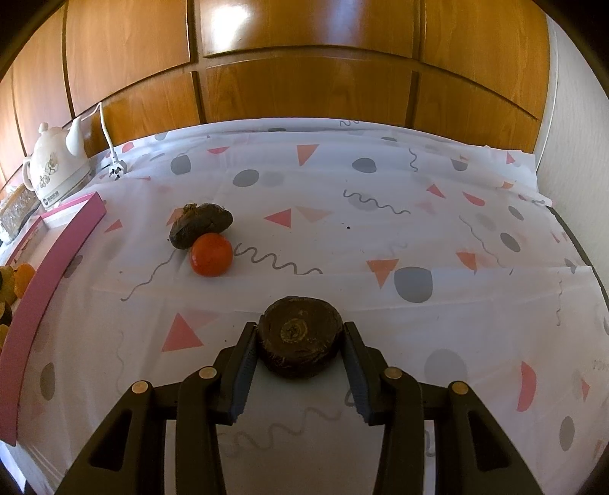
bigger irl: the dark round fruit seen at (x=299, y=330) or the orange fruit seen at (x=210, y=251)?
the dark round fruit

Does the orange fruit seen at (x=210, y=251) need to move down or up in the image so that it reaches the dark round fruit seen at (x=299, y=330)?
down

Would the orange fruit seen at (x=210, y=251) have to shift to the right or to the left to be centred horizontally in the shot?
right

